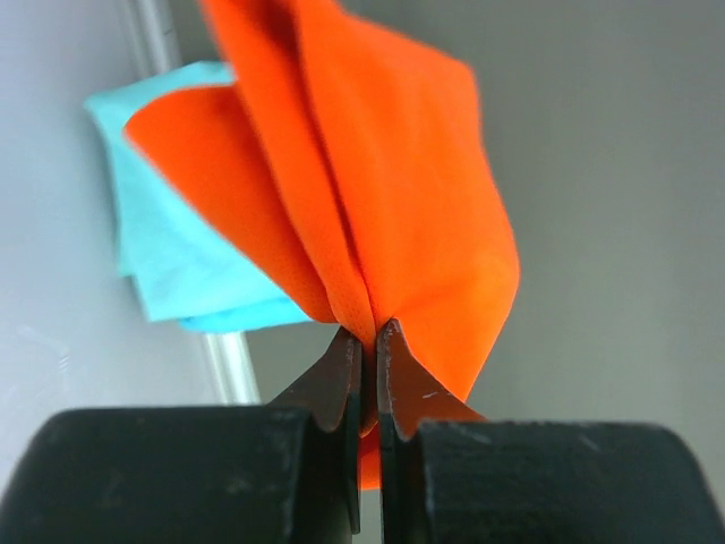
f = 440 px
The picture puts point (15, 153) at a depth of 0.283 metres.
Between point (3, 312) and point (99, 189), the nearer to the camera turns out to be point (3, 312).
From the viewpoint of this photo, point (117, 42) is 0.365 metres away.
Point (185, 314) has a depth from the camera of 0.344 metres.
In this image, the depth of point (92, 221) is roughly 0.337 metres.
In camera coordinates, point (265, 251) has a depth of 0.134 metres.
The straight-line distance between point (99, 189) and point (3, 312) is 0.119 metres.
